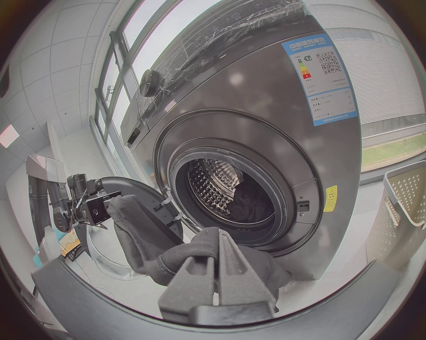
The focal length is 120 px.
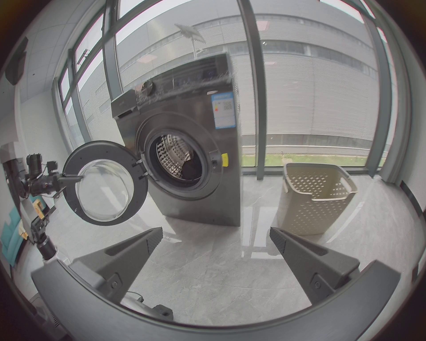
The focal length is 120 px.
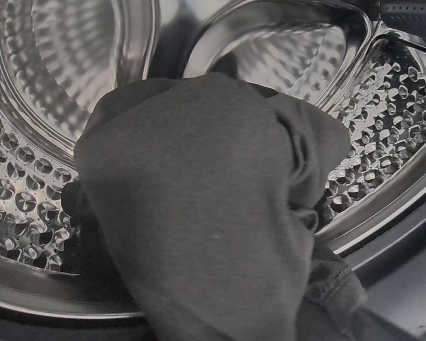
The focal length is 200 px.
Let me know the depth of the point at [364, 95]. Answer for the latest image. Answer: 0.226 m.
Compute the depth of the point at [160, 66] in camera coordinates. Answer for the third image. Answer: The point at [160, 66] sits about 0.199 m away.
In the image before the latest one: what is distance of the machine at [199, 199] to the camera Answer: That's 0.609 m.
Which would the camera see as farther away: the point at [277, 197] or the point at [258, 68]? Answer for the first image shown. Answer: My answer is the point at [277, 197].
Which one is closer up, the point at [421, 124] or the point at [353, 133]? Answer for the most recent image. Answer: The point at [421, 124] is closer to the camera.
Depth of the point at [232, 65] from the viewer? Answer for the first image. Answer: That's 0.121 m.
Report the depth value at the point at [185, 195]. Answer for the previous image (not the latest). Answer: The point at [185, 195] sits about 0.628 m away.
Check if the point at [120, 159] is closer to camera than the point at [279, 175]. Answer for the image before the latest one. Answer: Yes.
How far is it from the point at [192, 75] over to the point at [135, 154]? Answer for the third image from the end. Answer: Somewhere around 0.360 m.
